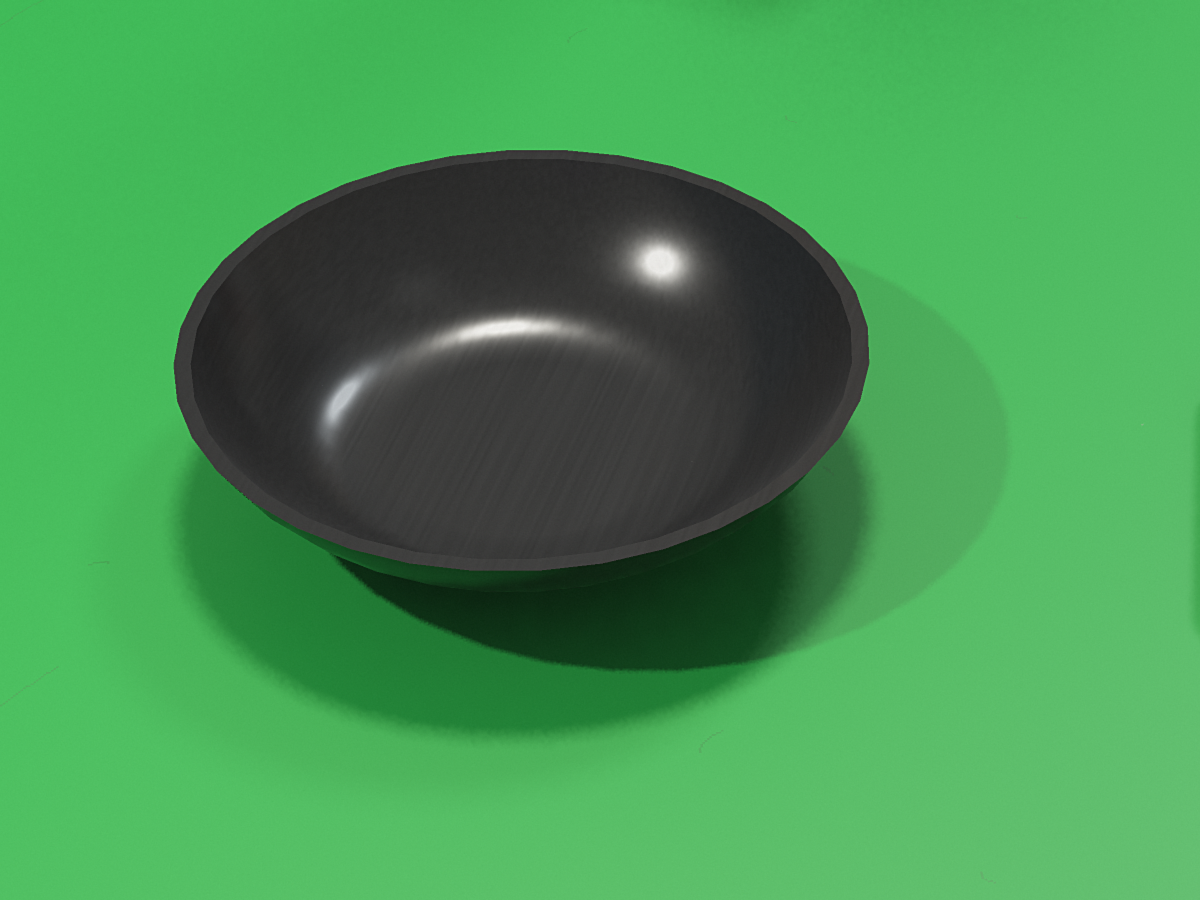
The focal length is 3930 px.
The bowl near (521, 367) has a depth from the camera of 71 cm.
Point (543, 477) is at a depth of 69 cm.
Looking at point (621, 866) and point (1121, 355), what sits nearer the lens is point (621, 866).
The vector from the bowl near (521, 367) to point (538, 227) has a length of 3 cm.
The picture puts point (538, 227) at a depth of 73 cm.
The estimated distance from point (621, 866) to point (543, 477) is 9 cm.
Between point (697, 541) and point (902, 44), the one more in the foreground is point (697, 541).
